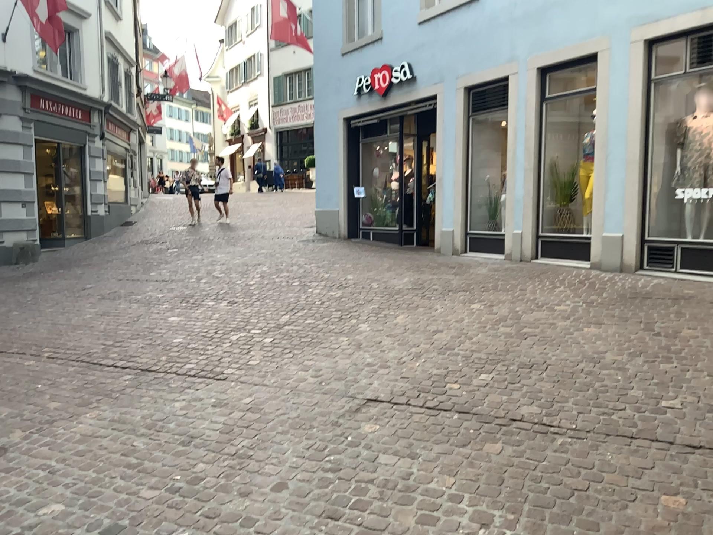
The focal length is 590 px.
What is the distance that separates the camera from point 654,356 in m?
4.10

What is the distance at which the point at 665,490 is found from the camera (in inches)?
101

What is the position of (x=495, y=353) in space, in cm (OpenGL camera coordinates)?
(109, -64, -444)

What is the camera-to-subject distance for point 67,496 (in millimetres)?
2887

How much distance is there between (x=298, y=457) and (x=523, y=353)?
2.04 m

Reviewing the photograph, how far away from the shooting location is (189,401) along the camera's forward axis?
4016 mm

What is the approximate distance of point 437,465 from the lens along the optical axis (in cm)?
292

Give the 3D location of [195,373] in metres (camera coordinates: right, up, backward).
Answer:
(-1.20, -0.81, -4.56)

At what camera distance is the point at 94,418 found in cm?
385

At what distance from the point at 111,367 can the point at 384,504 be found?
3.10 metres

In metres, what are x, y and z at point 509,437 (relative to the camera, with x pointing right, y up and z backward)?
(0.84, -0.90, -3.14)

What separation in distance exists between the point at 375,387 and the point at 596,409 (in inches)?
54.0

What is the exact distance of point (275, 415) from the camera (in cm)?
368

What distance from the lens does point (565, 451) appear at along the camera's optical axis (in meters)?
2.95

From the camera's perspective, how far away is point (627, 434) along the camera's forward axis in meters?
3.07

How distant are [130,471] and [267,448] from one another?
0.71m
